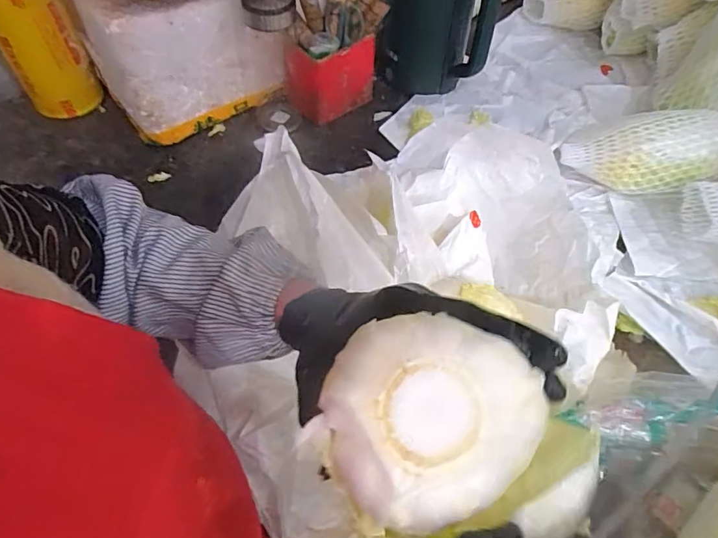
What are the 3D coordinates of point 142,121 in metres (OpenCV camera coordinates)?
(-0.303, -0.206, 0.708)

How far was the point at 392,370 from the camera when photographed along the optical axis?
0.218 meters

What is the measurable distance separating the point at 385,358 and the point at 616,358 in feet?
1.444

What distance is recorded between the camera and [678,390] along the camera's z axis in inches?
17.19

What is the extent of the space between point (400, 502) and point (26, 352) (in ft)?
0.550

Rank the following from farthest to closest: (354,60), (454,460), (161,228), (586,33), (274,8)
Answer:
(586,33) → (354,60) → (274,8) → (161,228) → (454,460)

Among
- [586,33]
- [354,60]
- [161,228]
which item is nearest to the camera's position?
[161,228]

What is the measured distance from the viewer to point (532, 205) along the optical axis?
63.4 centimetres

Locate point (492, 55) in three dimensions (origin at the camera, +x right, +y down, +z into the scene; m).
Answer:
(0.250, -0.397, 0.923)

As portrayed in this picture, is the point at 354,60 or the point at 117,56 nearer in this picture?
the point at 117,56

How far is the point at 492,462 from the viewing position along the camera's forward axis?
0.205 metres

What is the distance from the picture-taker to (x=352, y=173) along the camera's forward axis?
0.714m

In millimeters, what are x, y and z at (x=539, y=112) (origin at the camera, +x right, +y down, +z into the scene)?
(296, -255, 809)

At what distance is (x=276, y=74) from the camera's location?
2.505 ft

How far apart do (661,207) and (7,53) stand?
941 mm

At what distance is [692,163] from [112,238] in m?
0.730

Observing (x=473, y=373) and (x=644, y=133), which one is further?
(x=644, y=133)

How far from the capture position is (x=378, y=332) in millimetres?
233

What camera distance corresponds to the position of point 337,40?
2.334ft

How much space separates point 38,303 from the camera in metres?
0.229

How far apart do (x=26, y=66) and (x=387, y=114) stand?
523mm

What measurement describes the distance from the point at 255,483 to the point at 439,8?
0.708 metres

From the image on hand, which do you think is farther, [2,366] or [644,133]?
[644,133]
